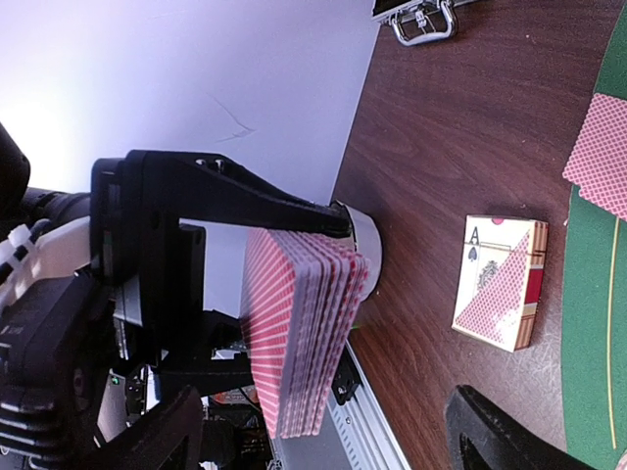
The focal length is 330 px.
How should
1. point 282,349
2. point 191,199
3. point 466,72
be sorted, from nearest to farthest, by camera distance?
point 282,349, point 191,199, point 466,72

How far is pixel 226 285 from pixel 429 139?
465 millimetres

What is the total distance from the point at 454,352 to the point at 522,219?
13.6 cm

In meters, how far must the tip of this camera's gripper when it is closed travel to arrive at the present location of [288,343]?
0.027

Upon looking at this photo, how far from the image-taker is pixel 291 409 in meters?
0.092

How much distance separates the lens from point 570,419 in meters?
0.149

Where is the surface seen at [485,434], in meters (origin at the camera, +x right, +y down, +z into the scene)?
(0.045, 0.054, 0.070)

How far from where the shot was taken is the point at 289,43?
0.448m

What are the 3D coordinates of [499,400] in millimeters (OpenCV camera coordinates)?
(141, 132, 211)

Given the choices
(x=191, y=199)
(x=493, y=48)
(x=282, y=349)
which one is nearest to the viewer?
(x=282, y=349)

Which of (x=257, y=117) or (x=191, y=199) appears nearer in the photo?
(x=191, y=199)

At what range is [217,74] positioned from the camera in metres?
0.453

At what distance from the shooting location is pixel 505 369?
0.213 meters

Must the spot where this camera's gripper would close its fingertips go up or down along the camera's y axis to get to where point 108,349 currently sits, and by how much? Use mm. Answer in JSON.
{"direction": "up", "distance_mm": 18}

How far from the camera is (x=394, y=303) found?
361 millimetres

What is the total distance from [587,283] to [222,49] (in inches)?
20.29

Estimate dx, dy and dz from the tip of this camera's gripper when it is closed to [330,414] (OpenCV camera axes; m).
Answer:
(0.017, 0.234, 0.381)

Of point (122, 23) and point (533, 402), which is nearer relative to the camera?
point (533, 402)

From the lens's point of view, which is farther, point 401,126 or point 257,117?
point 257,117

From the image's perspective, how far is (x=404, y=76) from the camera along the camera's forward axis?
36.7 cm

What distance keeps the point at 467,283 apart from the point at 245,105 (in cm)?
41.4

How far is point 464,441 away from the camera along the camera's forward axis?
8.0 cm

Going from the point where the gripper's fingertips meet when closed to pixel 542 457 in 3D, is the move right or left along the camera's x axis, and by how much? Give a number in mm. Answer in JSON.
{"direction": "right", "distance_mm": 47}

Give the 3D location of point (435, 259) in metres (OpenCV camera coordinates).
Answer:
(0.112, 0.026, 0.304)

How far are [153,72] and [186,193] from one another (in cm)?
43.7

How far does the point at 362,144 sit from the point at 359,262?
0.391 m

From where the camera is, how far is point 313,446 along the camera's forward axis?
51.9 centimetres
